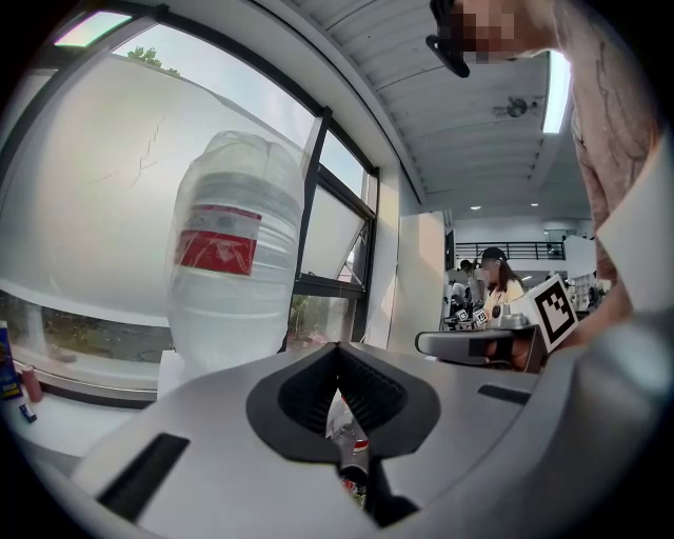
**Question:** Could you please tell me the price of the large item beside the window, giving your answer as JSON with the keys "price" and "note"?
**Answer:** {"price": null, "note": "The price can't be told from the photo."}

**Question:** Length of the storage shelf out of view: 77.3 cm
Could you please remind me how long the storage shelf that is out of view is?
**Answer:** The storage shelf is 77.3 cm long.

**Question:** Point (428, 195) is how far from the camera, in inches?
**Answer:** 100.5 inches

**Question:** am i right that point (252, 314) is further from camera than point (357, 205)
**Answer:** no

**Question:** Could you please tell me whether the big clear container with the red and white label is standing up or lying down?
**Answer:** Standing upright

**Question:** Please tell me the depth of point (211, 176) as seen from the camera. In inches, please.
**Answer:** 7.5 inches

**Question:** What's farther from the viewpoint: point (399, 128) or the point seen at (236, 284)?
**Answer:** point (399, 128)

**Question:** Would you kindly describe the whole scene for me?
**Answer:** This is a wide fisheye view of a bright indoor workspace, with a gray and black gripper in the foreground. A large clear plastic bottle with a red and white label stands by dark-framed windows on the left. On the right, someone leans in close to the camera, and other people can be seen farther back in the room.

